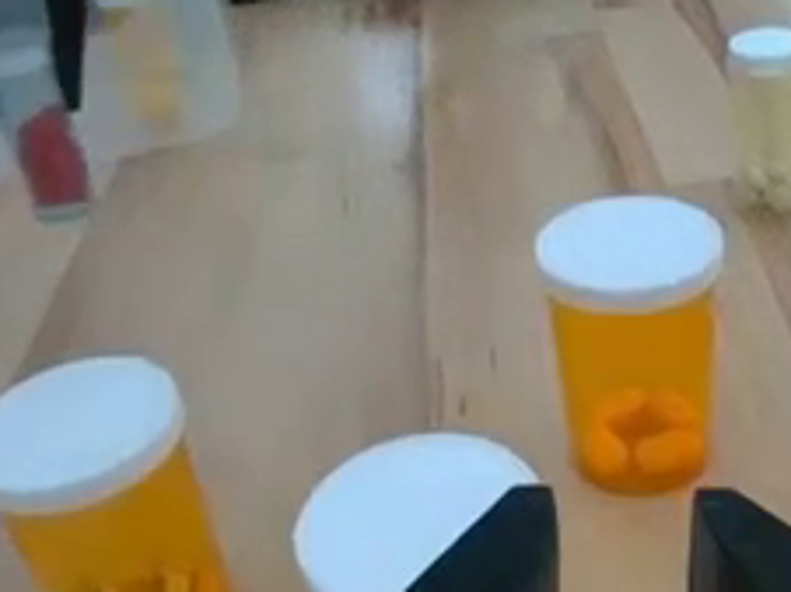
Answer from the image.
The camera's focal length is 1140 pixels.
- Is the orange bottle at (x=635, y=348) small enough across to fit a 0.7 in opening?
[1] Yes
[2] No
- [2]
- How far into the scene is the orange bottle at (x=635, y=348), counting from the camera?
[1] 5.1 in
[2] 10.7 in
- [2]
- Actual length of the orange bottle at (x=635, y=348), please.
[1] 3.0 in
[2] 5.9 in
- [1]
